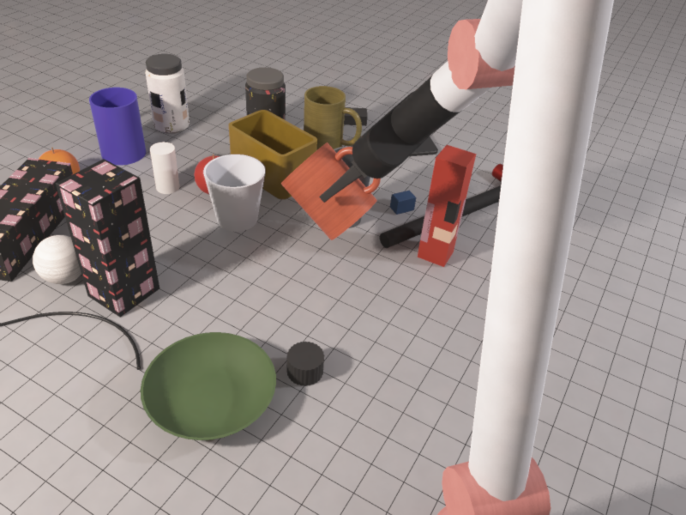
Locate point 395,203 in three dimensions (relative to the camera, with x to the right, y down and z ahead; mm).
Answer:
(86, -88, 1025)

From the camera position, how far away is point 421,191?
1.089m

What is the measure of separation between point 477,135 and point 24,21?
1.131 metres

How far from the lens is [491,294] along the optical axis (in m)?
0.443

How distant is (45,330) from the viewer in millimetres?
802

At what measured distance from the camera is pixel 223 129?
3.959 feet

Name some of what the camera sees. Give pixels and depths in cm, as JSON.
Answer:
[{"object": "box", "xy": [445, 204], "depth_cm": 87.6}, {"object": "jar", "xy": [266, 91], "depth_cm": 112.0}]

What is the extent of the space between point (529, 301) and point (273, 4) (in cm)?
152.3

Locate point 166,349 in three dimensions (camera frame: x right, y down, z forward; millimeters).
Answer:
(-211, 111, 752)

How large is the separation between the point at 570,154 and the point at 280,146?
2.587 feet

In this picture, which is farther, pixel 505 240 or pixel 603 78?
pixel 603 78

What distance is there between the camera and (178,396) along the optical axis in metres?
0.734

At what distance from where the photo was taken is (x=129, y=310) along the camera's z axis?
2.744ft

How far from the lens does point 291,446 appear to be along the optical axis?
2.293 ft

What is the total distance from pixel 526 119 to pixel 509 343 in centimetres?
15.8

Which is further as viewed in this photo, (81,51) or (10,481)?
(81,51)

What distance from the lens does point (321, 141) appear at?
44.19 inches

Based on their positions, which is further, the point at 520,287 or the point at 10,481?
the point at 10,481
